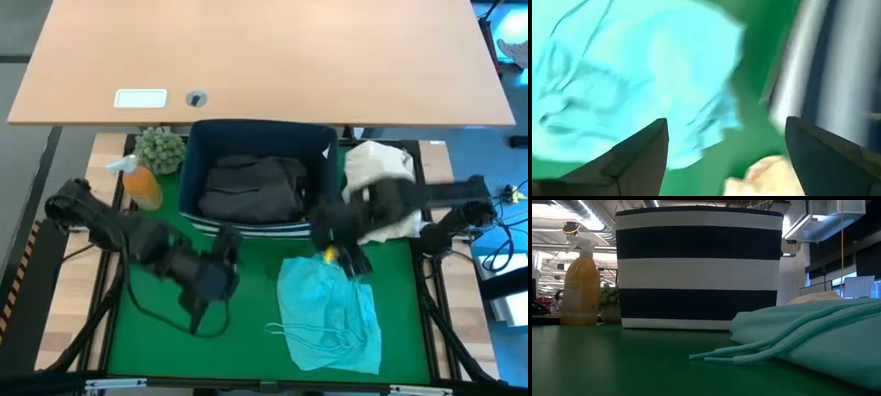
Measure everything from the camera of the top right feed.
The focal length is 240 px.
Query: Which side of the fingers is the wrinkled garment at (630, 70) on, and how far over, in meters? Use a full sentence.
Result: I need to move sideways to line up with the wrinkled garment at (630, 70), and the move is 0.11 m left.
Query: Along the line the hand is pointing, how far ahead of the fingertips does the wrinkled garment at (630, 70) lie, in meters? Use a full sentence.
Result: The forward offset of the wrinkled garment at (630, 70) from the gripper's fingertips along the gripper's pointing direction is 0.20 m.
